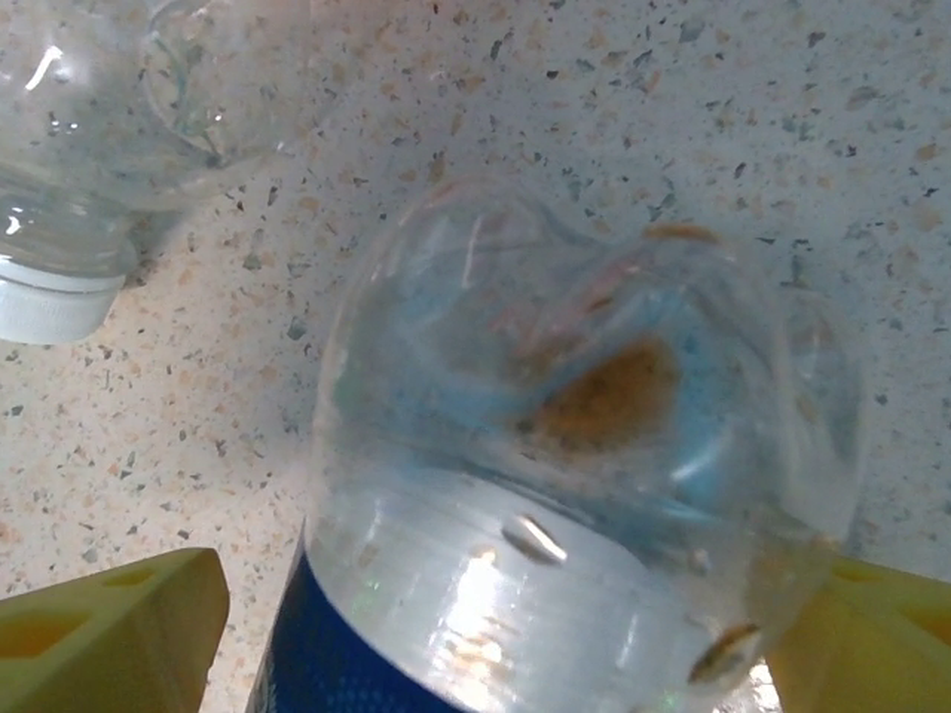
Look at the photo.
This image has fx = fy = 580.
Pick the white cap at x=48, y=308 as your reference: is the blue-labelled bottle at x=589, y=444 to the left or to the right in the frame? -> right
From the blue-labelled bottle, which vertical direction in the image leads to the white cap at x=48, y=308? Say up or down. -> up
